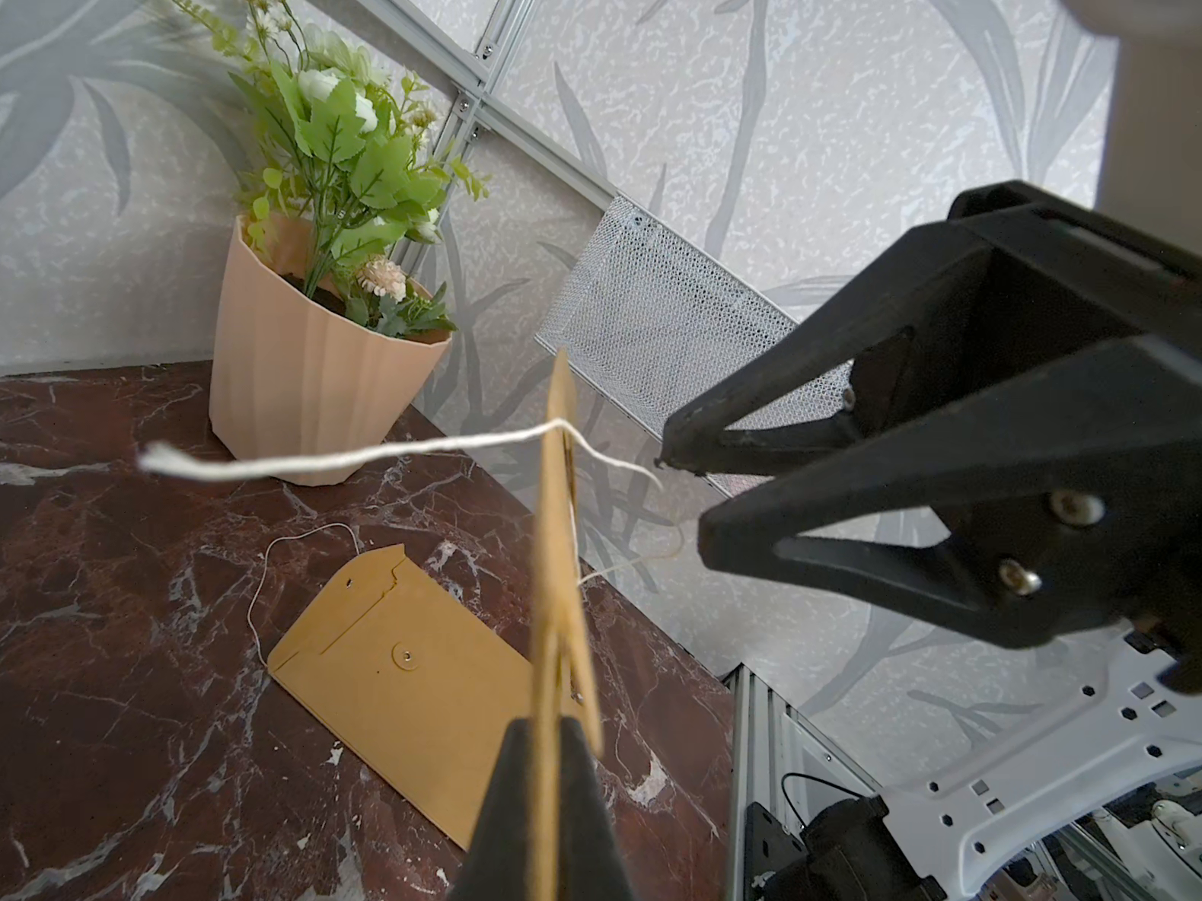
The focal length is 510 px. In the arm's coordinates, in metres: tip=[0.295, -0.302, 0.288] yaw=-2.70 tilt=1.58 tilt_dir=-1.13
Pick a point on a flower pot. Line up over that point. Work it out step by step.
Flower pot: pixel (317, 382)
Where the gripper would land: (545, 743)
Gap right in the picture ≈ -0.137 m
Gap up in the picture ≈ 0.347 m
Picture right, in the arm's axes = (cos(yaw), sin(yaw)) = (cos(-2.70), sin(-2.70)) = (-0.904, -0.427)
Picture up, in the arm's axes = (-sin(yaw), cos(yaw)) = (0.427, -0.904)
Move = gap right · picture right + gap up · picture up = -0.137 · (-0.904, -0.427) + 0.347 · (0.427, -0.904) = (0.272, -0.255) m
Goal = tip + move = (0.295, -0.302) + (0.272, -0.255) = (0.567, -0.557) m
Length of the move = √(0.272² + (-0.255)²) = 0.373 m
Lined up before the move (within 0.02 m)? 0.373 ≥ 0.02, so no
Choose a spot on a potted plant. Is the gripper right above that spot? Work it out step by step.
Potted plant: pixel (332, 337)
Where the gripper would land: (545, 743)
Gap right in the picture ≈ -0.137 m
Gap up in the picture ≈ 0.340 m
Picture right, in the arm's axes = (cos(yaw), sin(yaw)) = (cos(-2.70), sin(-2.70)) = (-0.904, -0.427)
Picture up, in the arm's axes = (-sin(yaw), cos(yaw)) = (0.427, -0.904)
Move = gap right · picture right + gap up · picture up = -0.137 · (-0.904, -0.427) + 0.340 · (0.427, -0.904) = (0.269, -0.249) m
Goal = tip + move = (0.295, -0.302) + (0.269, -0.249) = (0.564, -0.551) m
Length of the move = √(0.269² + (-0.249)²) = 0.367 m
Lined up (within 0.02 m)? 0.367 ≥ 0.02, so no
